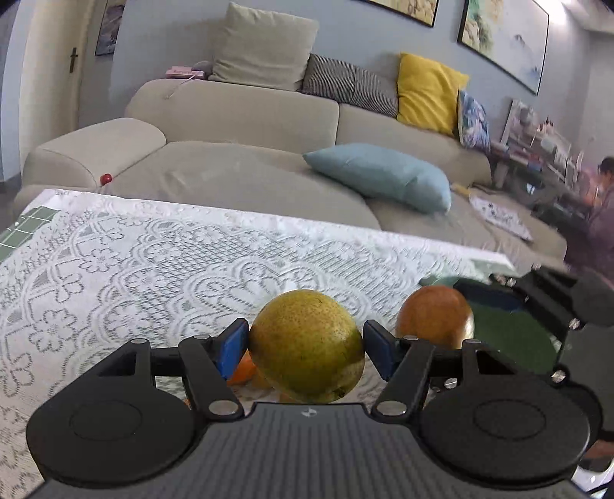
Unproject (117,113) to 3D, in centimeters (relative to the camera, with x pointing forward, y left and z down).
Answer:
(114.1, 102.7, -76.7)

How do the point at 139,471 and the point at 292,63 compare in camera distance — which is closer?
the point at 139,471

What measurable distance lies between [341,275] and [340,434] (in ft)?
1.263

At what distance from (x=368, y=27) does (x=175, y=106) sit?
1.039 meters

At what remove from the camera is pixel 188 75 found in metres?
1.056

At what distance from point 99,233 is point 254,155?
2.020 ft

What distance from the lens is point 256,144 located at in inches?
45.00

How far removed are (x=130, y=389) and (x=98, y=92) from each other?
290.8 centimetres

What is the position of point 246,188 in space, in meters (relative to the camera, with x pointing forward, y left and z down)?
(0.653, 0.145, -0.160)

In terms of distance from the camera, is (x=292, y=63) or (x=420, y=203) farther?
(x=292, y=63)

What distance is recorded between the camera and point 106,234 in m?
0.379

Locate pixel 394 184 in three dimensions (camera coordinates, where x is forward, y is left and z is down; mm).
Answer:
(760, -240, -201)

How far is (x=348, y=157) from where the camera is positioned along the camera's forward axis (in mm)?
793

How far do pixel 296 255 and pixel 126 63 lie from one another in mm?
1487

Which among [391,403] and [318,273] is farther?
[318,273]

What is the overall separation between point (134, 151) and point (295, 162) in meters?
0.548

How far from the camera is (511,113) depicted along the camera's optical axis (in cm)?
136.3

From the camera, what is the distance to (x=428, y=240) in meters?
0.643

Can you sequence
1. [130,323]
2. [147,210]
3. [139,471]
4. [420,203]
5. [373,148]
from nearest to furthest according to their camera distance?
[139,471] → [130,323] → [147,210] → [420,203] → [373,148]

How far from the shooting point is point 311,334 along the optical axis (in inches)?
5.23

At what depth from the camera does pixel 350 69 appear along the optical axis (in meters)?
1.164

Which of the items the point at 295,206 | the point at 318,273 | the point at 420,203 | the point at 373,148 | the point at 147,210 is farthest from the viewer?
the point at 373,148

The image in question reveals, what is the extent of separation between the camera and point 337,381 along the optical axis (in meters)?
0.131
